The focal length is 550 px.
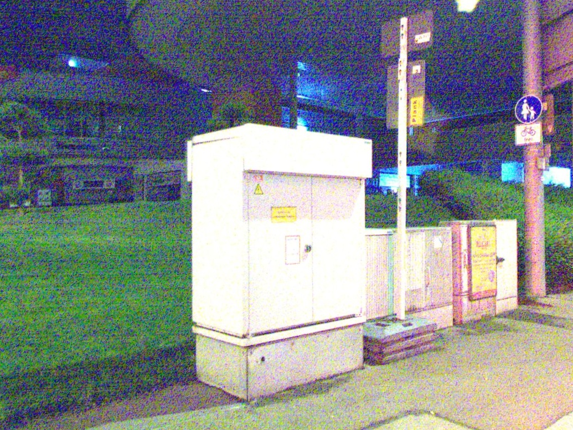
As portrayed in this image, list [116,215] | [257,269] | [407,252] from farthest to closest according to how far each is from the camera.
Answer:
[116,215], [407,252], [257,269]

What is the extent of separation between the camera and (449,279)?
625 cm

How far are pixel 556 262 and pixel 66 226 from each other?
28.3ft

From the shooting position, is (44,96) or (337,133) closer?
(337,133)

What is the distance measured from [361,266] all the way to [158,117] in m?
49.6

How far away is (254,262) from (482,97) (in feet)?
165

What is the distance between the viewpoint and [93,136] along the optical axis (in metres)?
60.0

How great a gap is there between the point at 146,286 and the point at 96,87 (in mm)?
47115

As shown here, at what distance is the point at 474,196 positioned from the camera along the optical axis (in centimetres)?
1253

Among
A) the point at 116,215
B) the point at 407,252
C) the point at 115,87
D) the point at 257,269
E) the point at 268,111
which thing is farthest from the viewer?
the point at 115,87

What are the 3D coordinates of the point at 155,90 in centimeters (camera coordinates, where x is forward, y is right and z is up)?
(5200, -1227, 1131)

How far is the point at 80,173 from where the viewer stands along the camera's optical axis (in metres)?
66.7

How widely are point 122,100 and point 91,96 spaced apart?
261 centimetres

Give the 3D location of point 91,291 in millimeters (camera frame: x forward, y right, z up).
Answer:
(6051, -2110, -790)

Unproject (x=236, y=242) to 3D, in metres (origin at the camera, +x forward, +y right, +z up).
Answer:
(3.96, -0.35, -0.19)

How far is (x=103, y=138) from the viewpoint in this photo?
49699 millimetres

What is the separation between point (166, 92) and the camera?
2074 inches

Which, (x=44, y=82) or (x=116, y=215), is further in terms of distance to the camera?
(x=44, y=82)

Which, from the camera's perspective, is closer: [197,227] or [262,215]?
[262,215]

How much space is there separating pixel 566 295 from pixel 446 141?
41028mm

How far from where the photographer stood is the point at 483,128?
4464cm

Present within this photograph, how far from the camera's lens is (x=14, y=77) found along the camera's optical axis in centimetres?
4820

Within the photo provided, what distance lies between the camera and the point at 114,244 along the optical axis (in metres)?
8.43
